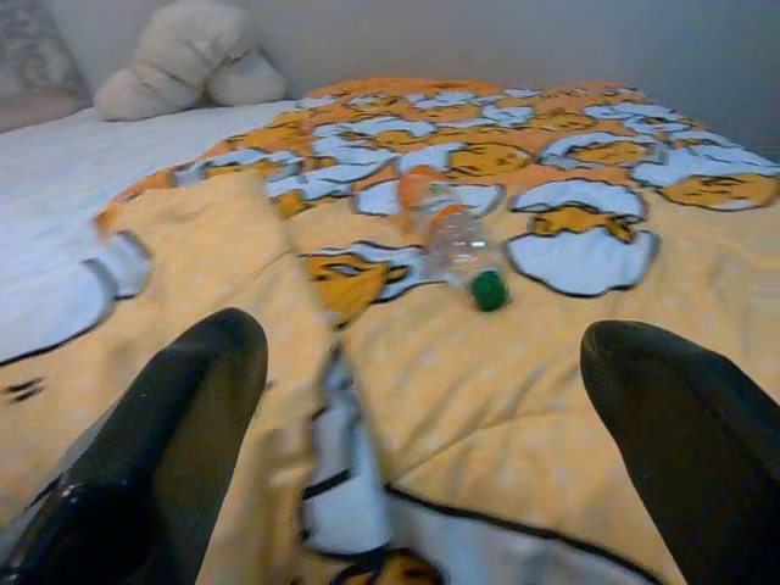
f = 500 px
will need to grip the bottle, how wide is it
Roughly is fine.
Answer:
About 5 cm
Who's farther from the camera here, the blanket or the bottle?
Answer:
The bottle
